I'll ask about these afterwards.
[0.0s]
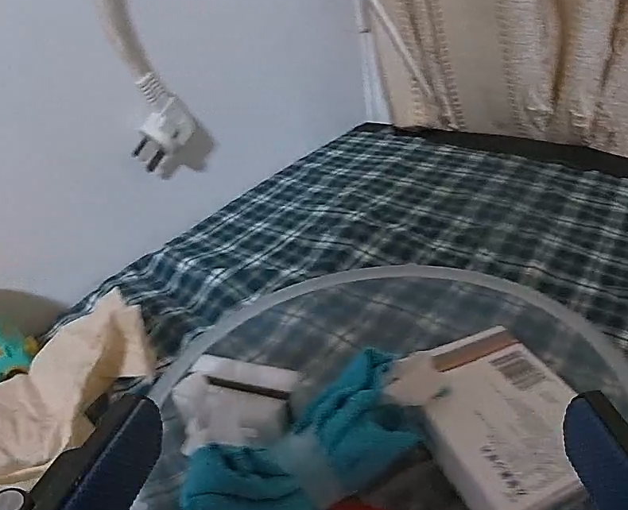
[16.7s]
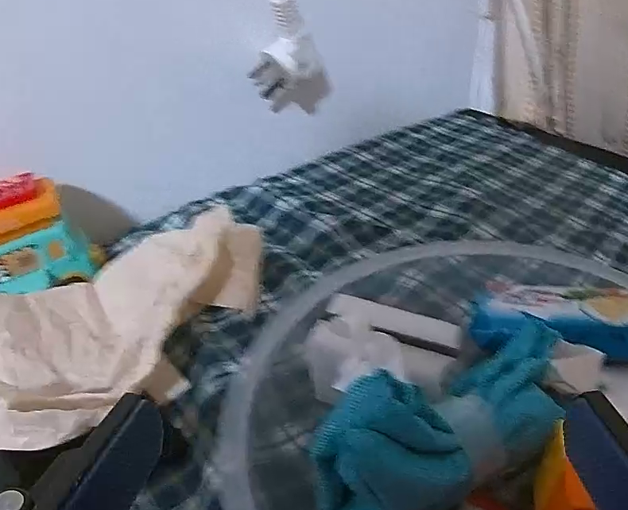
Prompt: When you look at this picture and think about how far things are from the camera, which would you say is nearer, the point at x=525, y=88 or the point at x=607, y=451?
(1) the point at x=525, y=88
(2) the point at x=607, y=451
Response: 2

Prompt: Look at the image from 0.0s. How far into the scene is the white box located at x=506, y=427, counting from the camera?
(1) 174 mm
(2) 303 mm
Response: 1

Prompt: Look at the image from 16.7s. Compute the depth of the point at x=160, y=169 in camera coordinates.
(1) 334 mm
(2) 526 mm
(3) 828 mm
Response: 1

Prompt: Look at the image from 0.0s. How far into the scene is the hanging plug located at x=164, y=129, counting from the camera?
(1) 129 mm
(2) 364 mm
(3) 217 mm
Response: 2

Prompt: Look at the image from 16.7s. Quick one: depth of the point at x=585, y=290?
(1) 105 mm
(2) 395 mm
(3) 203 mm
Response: 3

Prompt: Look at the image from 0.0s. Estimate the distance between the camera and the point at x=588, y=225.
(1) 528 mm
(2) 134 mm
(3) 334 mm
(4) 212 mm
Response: 3

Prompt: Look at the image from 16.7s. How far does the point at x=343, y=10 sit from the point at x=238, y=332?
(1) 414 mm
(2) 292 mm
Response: 2

